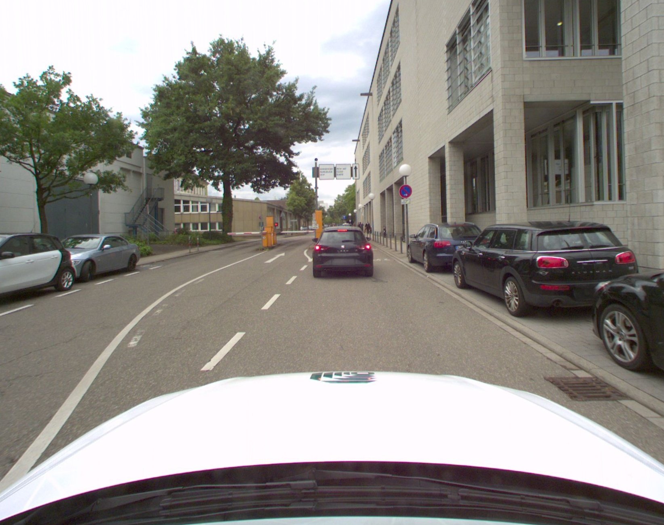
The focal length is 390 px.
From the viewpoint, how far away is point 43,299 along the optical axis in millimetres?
9393

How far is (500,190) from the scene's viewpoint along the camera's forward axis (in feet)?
37.5

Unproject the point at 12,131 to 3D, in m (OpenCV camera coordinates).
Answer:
(-11.86, -4.82, 14.36)

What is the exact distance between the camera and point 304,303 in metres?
7.73

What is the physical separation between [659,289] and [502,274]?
10.0ft

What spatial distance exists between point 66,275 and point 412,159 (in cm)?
1967

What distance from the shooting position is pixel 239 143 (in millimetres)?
33697

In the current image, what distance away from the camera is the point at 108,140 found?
56.3ft

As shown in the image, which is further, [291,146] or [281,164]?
[281,164]

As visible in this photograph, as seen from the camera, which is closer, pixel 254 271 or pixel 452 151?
pixel 254 271

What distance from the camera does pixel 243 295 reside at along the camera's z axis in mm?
8812

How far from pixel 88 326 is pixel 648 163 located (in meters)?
9.19

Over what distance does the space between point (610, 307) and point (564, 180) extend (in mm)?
10982

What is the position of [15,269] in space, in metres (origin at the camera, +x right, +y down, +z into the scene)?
(-6.87, 0.12, 8.69)

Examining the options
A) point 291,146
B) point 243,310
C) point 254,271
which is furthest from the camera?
point 291,146

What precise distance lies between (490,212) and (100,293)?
53.9ft

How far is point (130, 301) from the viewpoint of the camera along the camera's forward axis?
28.1 ft

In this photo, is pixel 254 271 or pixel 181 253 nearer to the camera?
pixel 254 271

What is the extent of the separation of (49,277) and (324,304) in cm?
707

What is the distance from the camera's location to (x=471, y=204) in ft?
72.0

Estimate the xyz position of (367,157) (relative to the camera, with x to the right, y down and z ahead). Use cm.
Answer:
(544, -1591, 5868)

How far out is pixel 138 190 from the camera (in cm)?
3441

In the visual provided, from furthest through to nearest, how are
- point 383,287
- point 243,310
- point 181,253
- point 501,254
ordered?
point 181,253 > point 383,287 > point 243,310 > point 501,254
